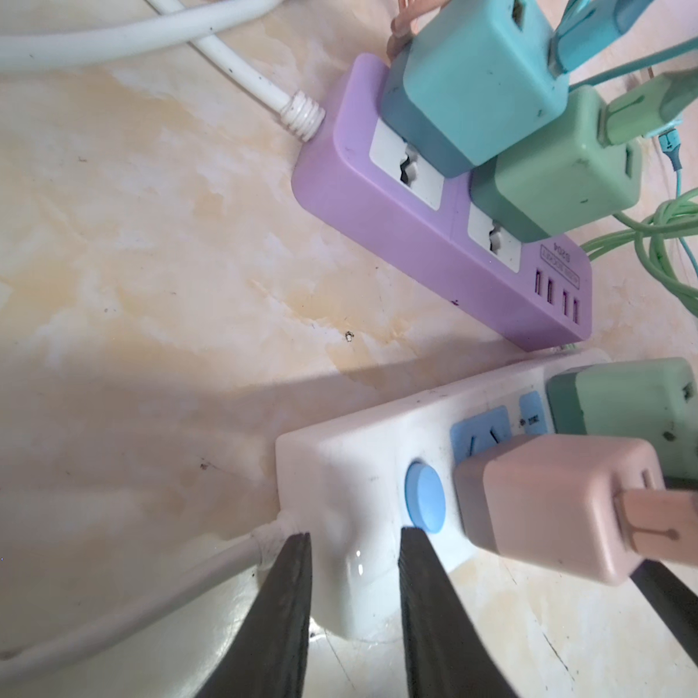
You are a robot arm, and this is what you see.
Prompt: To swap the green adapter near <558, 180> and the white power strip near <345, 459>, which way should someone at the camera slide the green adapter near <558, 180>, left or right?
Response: left

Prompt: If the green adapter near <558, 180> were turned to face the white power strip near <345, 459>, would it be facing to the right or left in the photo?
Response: left

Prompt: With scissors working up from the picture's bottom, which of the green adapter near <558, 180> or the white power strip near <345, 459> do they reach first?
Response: the white power strip

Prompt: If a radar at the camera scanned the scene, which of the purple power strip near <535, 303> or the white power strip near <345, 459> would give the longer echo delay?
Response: the purple power strip

